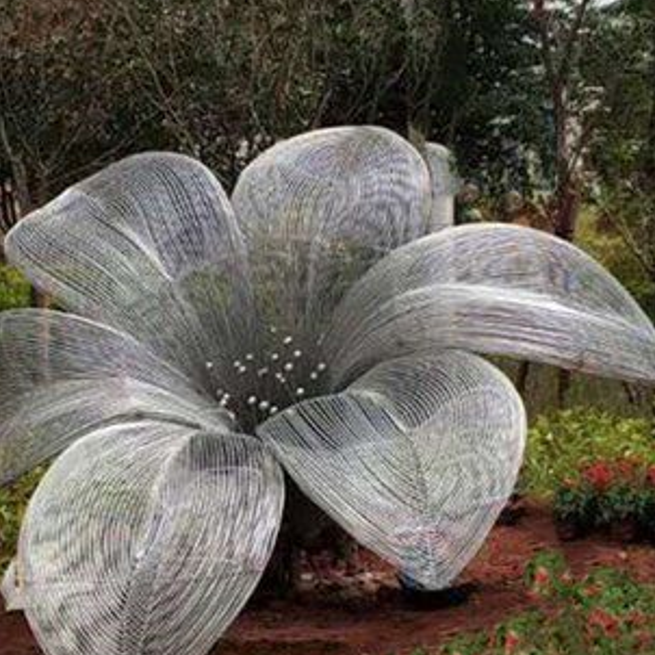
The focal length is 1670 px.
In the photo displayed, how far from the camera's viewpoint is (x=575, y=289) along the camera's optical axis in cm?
560

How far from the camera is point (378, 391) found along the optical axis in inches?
213

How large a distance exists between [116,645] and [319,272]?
1739mm

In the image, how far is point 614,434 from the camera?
8.04 metres

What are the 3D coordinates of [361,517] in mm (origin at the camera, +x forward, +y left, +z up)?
(4954, -101, -565)

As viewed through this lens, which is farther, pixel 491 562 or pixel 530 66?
pixel 530 66

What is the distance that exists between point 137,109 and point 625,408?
6.15 metres

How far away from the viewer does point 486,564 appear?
6.30 meters

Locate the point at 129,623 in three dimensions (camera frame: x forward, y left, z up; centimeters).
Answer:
(481, 57, -86)

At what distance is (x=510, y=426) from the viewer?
511cm

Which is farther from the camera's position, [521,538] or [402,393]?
[521,538]

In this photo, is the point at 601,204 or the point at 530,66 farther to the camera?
the point at 530,66

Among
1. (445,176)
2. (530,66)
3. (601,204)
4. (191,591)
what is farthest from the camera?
(530,66)

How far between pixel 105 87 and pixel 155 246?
7.69 m

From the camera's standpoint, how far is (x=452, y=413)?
5.18 meters

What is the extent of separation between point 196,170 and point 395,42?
6.70 m

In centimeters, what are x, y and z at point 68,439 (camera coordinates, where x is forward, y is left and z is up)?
(547, 85, -37)

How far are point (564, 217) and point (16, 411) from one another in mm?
5021

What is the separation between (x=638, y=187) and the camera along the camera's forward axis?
1225 centimetres

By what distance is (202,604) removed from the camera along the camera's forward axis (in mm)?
4878

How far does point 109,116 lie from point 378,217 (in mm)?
8425

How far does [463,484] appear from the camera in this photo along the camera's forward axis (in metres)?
4.94

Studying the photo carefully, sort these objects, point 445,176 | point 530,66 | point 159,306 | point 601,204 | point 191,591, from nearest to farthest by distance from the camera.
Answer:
point 191,591 → point 159,306 → point 445,176 → point 601,204 → point 530,66
